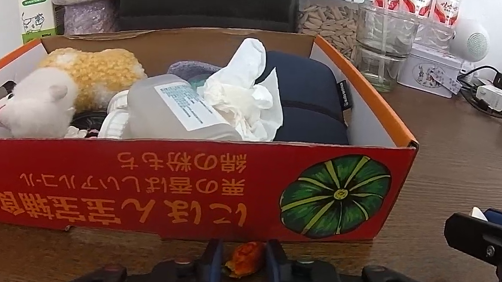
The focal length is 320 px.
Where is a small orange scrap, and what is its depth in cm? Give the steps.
Location: (243, 261)
Edges: (241, 244), (250, 275)
Size in pixels = √((250 - 241)² + (275 - 244)²) = 32 px
True size ≈ 1.7 cm
Distance = focal length · true size / size in pixels = 320 · 1.7 / 32 = 17.0 cm
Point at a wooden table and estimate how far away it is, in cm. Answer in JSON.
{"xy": [33, 268], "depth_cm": 14.8}
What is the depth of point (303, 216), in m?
0.165
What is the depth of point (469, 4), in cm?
44.5
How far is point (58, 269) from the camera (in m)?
0.151
